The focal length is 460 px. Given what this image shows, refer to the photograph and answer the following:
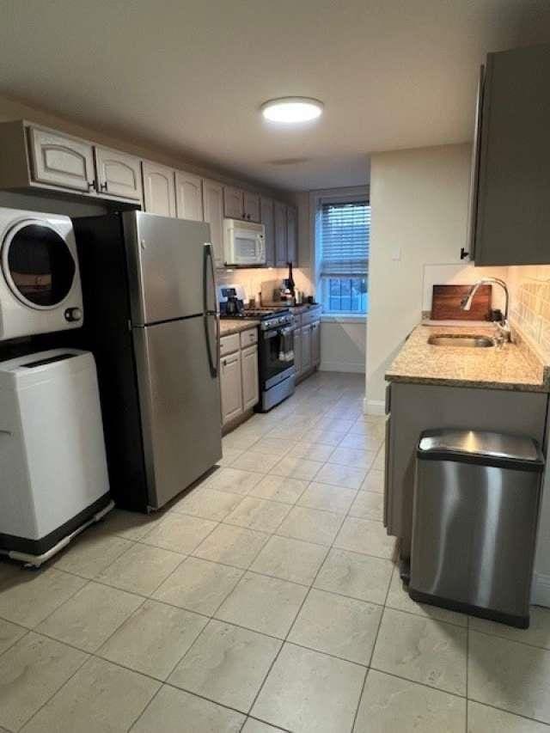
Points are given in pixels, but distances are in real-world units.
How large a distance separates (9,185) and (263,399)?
2.68 meters

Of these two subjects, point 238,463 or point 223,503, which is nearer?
point 223,503

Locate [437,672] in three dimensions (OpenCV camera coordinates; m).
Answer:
(0.56, 1.04, 1.56)

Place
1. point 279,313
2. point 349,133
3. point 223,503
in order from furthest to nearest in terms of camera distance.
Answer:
point 279,313 > point 349,133 > point 223,503

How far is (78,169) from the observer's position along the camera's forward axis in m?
2.59

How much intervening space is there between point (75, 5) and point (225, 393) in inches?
102

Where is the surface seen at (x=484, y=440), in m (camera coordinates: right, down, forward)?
(0.81, 0.29, 1.77)

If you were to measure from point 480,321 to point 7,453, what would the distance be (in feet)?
11.2

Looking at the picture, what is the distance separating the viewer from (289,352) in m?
4.86

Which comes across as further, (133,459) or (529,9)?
(133,459)

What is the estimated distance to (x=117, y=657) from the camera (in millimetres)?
1652

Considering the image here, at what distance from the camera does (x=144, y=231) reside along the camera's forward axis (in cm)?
237

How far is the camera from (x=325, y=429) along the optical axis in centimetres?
395

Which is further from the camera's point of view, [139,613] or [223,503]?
[223,503]

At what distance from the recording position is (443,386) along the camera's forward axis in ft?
6.31

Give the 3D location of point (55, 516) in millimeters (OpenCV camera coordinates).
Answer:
(-1058, 725, 2207)

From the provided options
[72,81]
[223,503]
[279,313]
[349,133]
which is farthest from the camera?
[279,313]

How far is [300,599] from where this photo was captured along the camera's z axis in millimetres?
1928

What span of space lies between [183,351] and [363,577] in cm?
156

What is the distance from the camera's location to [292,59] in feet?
6.88

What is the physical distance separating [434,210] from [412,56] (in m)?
1.89

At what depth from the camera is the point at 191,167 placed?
401 cm

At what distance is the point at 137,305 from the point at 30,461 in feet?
2.96
